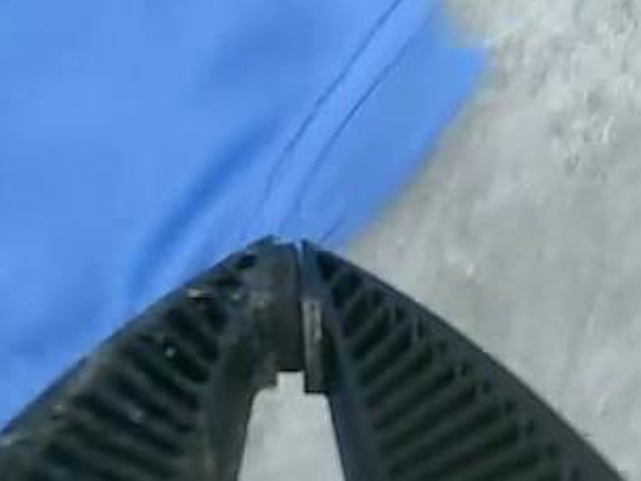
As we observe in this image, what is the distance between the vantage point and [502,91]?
8.57 inches

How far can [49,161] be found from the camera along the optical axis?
0.649 feet

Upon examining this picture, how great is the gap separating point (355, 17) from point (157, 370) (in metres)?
0.119

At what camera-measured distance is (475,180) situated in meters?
0.222

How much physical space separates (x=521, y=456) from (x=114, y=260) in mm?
130

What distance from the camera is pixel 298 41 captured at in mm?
203

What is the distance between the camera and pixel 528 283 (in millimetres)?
232

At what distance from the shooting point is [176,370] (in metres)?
0.108

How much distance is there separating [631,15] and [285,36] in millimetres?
84

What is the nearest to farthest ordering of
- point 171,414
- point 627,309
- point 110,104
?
point 171,414 < point 110,104 < point 627,309

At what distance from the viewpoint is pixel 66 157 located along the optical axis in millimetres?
199

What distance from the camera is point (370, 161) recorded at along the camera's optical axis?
214mm

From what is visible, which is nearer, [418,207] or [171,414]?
[171,414]

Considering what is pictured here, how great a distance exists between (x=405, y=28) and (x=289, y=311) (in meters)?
0.104

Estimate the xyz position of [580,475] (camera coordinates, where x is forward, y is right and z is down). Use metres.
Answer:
(0.091, 0.024, 0.022)

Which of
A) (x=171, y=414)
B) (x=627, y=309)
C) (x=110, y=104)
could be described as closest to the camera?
(x=171, y=414)

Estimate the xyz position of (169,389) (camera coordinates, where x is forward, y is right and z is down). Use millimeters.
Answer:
(105, -16, 16)

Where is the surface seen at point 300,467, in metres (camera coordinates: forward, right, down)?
(0.230, -0.004, 0.052)

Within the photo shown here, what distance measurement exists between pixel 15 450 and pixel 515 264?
15.5cm

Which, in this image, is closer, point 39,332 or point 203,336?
point 203,336

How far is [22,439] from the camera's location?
0.097 metres

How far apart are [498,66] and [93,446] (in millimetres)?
148

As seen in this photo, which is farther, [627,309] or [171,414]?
[627,309]
